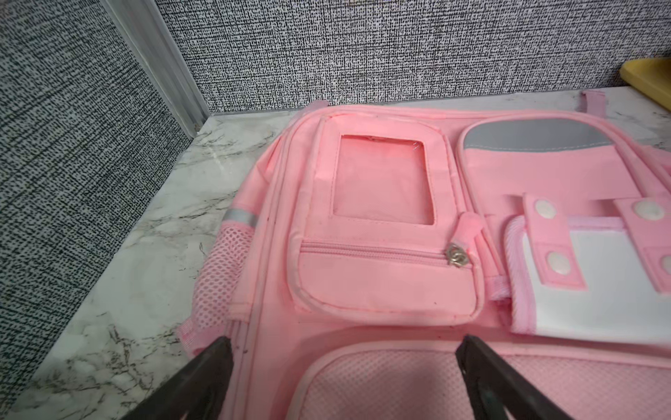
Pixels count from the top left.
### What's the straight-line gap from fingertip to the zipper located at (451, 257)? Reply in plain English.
Measured from the fingertips, the zipper is 2.9 inches away.

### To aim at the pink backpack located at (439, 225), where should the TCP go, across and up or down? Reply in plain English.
Getting the TCP in line with the pink backpack takes 2.3 inches right and 0.7 inches up.

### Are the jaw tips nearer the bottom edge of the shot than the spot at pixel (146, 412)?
No.

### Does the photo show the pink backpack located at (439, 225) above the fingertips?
Yes.

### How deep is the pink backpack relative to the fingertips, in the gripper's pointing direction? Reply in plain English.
The along-axis distance from the fingertips to the pink backpack works out to 2.3 inches.

